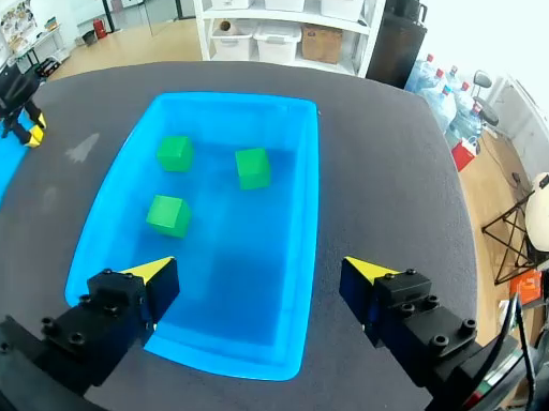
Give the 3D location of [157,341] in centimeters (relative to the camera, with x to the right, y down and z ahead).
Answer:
(-6.9, 8.5, 10.5)

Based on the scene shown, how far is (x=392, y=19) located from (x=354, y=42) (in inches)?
15.92

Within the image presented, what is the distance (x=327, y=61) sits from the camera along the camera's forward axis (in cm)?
131.6

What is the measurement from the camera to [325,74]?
345mm

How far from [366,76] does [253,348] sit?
5.310 ft

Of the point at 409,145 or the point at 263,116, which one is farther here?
the point at 409,145

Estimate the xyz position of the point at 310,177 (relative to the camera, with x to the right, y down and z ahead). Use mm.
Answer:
(26, -20, 160)

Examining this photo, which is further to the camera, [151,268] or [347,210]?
[347,210]

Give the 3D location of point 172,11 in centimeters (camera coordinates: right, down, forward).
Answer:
(-142.8, -266.4, 202.2)

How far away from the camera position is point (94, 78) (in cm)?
36.0

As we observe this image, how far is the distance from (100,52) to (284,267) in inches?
144.15

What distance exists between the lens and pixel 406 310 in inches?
2.42

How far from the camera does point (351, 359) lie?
0.530ft

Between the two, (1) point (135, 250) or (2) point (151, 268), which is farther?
(1) point (135, 250)

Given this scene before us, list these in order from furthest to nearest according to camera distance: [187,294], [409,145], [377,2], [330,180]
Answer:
[377,2], [409,145], [330,180], [187,294]

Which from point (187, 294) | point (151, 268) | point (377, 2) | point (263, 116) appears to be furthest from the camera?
point (377, 2)

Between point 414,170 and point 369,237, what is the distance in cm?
12.4

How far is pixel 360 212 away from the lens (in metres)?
0.229

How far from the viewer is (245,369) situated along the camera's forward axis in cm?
10.0

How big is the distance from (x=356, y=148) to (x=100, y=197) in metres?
0.284

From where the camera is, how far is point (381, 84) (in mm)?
345

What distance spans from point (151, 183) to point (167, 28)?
3.201 metres

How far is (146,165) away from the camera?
0.206 m
